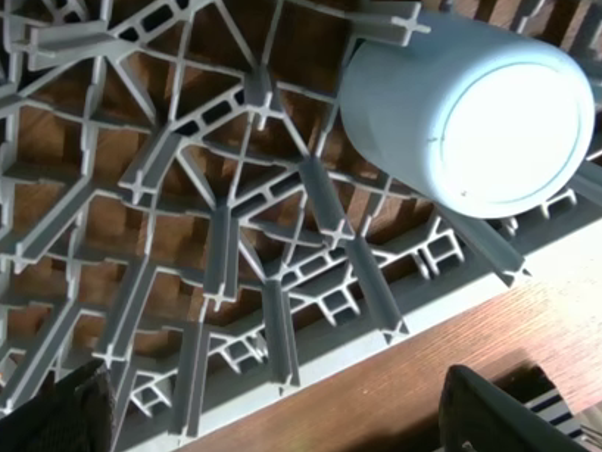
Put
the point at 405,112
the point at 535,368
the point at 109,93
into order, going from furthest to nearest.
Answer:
the point at 535,368 > the point at 109,93 > the point at 405,112

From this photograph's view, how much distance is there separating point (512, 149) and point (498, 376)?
234 millimetres

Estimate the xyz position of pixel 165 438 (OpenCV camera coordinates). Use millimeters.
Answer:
(-84, 131, 292)

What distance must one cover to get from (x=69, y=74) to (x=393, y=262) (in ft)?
0.67

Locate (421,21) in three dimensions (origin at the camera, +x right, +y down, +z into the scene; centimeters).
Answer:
(4.5, -7.7, 18.1)

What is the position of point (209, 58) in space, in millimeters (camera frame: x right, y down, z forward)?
(-44, -82, 227)

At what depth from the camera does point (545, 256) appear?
0.893ft

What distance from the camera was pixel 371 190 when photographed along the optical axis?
25.3cm

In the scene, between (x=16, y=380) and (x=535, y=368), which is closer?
(x=16, y=380)

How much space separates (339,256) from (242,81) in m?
0.11

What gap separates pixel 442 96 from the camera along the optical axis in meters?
0.15

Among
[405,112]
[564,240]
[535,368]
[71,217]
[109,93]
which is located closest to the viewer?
[405,112]

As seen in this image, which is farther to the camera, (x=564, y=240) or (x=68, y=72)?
(x=564, y=240)

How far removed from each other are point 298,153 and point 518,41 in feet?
0.40

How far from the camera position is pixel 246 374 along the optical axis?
0.30 m

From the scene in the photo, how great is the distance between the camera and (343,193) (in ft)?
0.87

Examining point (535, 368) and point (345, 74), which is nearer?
point (345, 74)

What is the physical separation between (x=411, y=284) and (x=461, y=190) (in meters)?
0.13

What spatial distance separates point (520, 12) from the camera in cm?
23.5

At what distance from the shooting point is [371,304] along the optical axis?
21.7 centimetres

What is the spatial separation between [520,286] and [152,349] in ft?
0.79

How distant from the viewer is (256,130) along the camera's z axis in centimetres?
24.3

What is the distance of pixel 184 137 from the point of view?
0.23 metres
